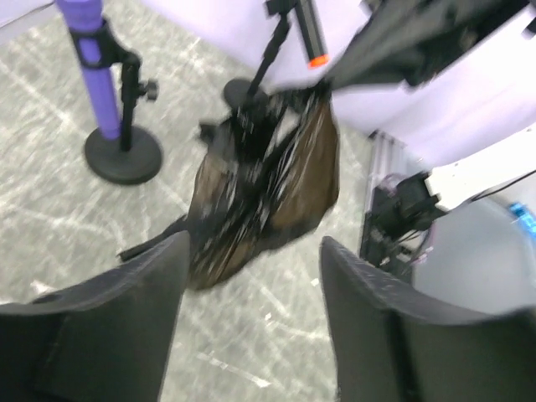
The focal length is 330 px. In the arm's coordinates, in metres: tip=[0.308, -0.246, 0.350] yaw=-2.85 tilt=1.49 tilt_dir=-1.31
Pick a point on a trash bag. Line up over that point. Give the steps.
Trash bag: pixel (265, 190)
Spot straight below the gripper: (162, 356)
Gap right in the picture: about 0.013 m
Gap up in the picture: about 0.048 m
Picture right, in the arm's axes = (cos(yaw), sin(yaw)) = (cos(-2.85), sin(-2.85)) = (-0.958, -0.287)
Picture up, in the arm's axes = (-sin(yaw), cos(yaw)) = (0.287, -0.958)
Move = gap right * picture right + gap up * picture up = 0.013 * (-0.958, -0.287) + 0.048 * (0.287, -0.958) = (0.001, -0.050) m
New position = tip + move = (0.308, -0.246) + (0.001, -0.050) = (0.309, -0.296) m
Distance to move = sqrt(0.001^2 + (-0.050)^2) = 0.050 m
Lined up before moving (within 0.02 m)? 0.050 >= 0.02, so no
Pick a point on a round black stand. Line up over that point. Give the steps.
Round black stand: pixel (131, 167)
Spot straight below the gripper: (162, 356)
Gap right in the picture: about -0.097 m
Gap up in the picture: about 0.254 m
Picture right, in the arm's axes = (cos(yaw), sin(yaw)) = (cos(-2.85), sin(-2.85)) = (-0.958, -0.287)
Picture up, in the arm's axes = (-sin(yaw), cos(yaw)) = (0.287, -0.958)
Move = gap right * picture right + gap up * picture up = -0.097 * (-0.958, -0.287) + 0.254 * (0.287, -0.958) = (0.166, -0.215) m
New position = tip + move = (0.308, -0.246) + (0.166, -0.215) = (0.474, -0.461) m
Distance to move = sqrt(0.166^2 + (-0.215)^2) = 0.272 m
Lined up before moving (within 0.02 m)? 0.272 >= 0.02, so no
